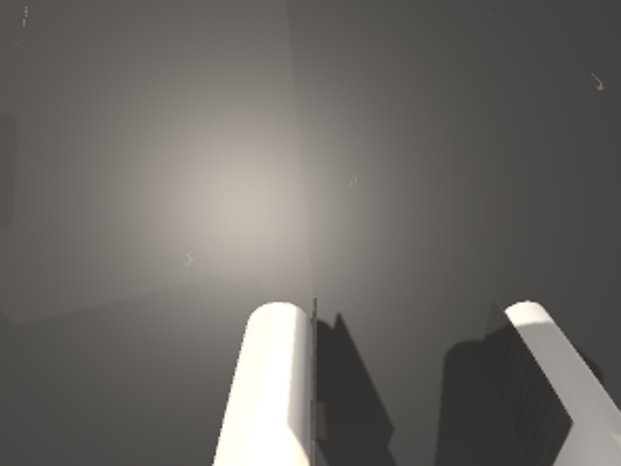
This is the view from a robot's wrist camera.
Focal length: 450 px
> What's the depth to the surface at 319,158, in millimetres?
103 mm
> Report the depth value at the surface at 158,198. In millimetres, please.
106 mm
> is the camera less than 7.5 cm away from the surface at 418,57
no
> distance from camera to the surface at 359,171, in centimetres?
10.1 cm
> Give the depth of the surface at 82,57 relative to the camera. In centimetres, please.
11.7 cm
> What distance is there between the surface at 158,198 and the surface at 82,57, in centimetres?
5.6 cm
